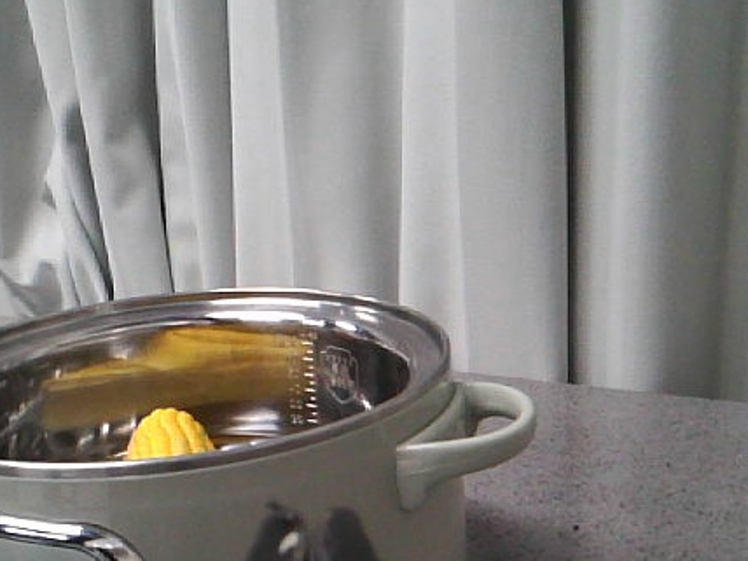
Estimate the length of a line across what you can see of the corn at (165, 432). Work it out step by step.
Physical span ≈ 3.5 cm
Opposite edges: (132, 437), (203, 427)
Span in the image = √((203 − 132)² + (437 − 427)²) = 72 px
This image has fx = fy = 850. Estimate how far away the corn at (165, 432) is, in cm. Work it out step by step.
Distance = focal length × physical span / span in the image = 850 × 3.5 / 72 = 41.3 cm
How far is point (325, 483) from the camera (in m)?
0.28
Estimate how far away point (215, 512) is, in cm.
26.6
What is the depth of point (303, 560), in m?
0.10
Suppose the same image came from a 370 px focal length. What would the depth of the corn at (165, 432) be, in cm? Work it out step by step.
Distance = focal length × physical span / span in the image = 370 × 3.5 / 72 = 18.0 cm
